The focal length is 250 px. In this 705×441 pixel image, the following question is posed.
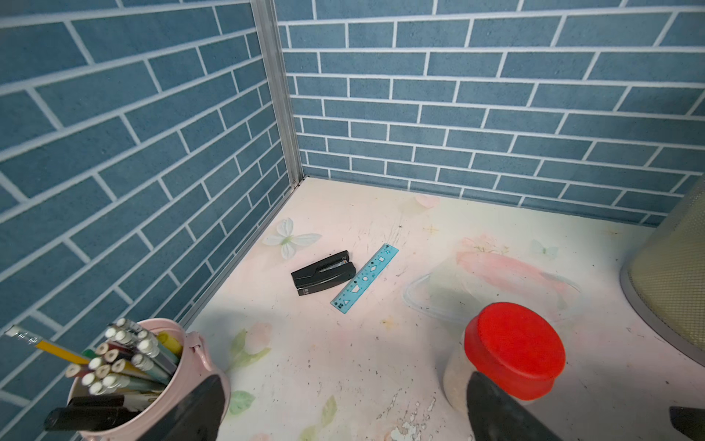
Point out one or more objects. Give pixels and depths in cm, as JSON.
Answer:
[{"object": "jar", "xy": [515, 351], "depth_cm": 19.7}]

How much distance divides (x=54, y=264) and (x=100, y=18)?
0.26m

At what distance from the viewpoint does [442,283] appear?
15.87 inches

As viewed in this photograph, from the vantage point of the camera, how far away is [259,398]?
30.2 centimetres

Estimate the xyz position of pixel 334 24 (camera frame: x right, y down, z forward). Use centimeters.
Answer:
(-1.8, -35.2, 43.7)

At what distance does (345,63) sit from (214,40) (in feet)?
0.74

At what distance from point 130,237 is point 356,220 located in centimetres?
37.2

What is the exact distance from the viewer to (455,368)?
25.6cm

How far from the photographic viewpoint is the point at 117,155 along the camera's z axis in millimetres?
317

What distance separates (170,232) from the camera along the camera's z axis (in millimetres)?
404

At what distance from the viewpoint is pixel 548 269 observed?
0.41 m

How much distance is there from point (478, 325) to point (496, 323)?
1.5cm

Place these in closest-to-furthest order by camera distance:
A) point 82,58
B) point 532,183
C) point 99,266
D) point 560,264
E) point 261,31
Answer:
point 82,58 → point 99,266 → point 560,264 → point 261,31 → point 532,183

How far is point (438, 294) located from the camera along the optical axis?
0.39m

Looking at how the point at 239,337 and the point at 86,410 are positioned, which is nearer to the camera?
the point at 86,410

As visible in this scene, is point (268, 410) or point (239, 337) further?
point (239, 337)

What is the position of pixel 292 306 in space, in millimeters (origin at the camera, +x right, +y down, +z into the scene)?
(-81, 102, 387)

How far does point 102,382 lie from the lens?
6.58 inches
